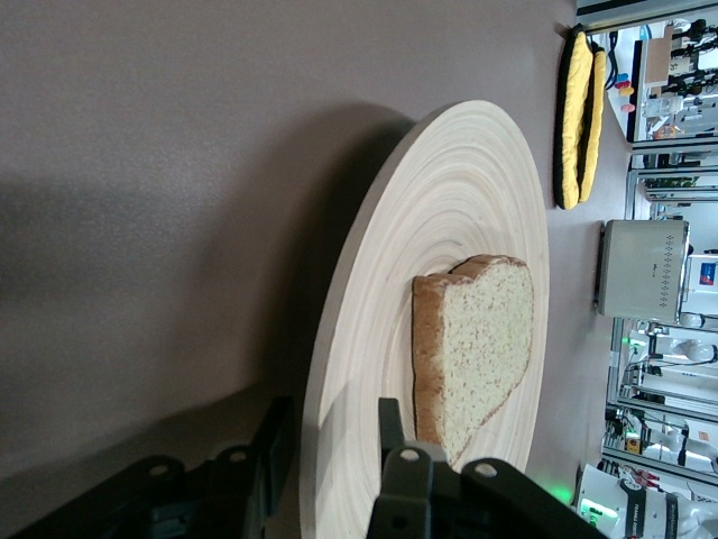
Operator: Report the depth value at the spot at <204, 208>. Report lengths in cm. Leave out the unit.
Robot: 15.0
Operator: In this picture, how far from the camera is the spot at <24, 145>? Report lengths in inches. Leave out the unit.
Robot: 4.2
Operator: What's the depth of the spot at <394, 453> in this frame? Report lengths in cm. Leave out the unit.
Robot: 12.0
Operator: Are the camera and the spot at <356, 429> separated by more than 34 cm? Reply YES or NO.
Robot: NO.
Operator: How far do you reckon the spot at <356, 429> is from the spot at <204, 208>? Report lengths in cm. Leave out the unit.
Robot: 11.5
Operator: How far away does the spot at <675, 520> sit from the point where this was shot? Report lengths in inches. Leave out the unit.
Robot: 39.9
